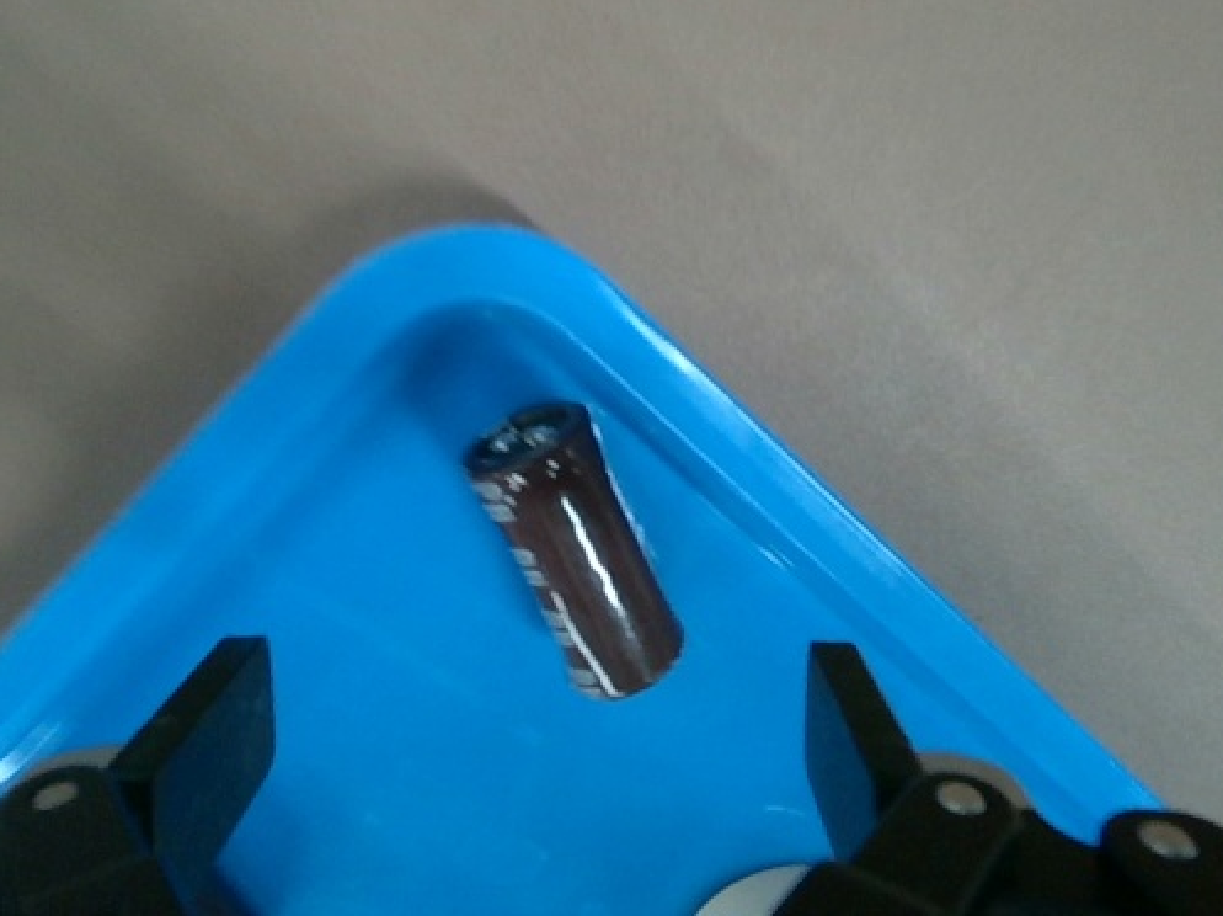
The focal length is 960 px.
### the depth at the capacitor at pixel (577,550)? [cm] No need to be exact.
I'd estimate 20 cm.

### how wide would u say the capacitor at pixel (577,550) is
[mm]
I'd estimate 25 mm.

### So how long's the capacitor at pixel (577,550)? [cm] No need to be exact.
Roughly 7 cm at its longest.

